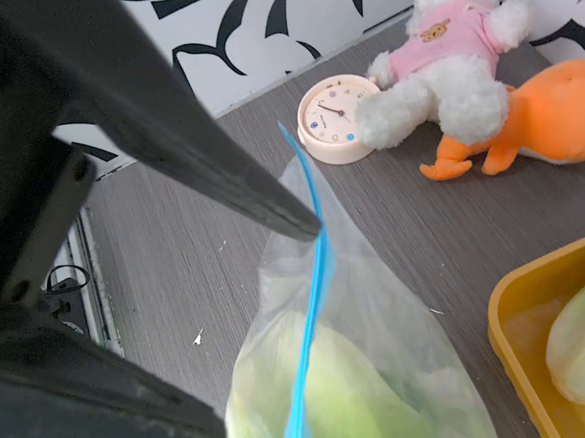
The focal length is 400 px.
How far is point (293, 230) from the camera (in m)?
0.107
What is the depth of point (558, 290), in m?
0.426
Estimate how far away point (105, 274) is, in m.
0.571
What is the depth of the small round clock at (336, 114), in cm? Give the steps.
Actual span ≈ 13.2 cm
Opposite edges: (331, 164), (341, 75)
Apparent span = √((341 − 331)² + (164 − 75)²) = 90 px
Depth = focal length × actual span ÷ apparent span = 400 × 13.2 ÷ 90 = 58.7 cm
